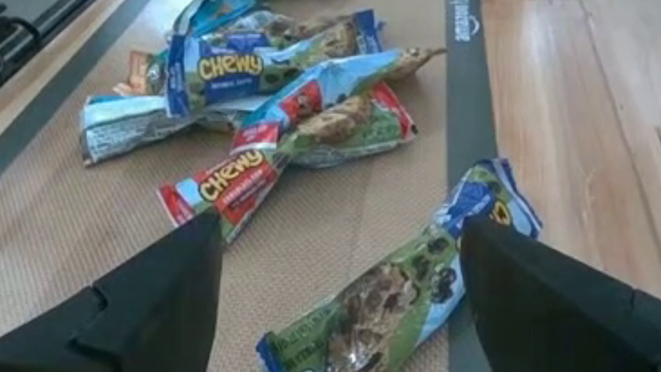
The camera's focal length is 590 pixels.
(1) The spot at pixel [141, 342] vs the spot at pixel [633, 206]: is the first one farther from the camera? Yes or no?
Solution: No.
(2) What is the true 3D distance from the spot at pixel [633, 206] to the spot at pixel [410, 24], in cm?
Solution: 19.9 cm.
(3) Quick check: how far is the spot at pixel [141, 342] from the spot at pixel [309, 158], in cm?
Solution: 22.7 cm.
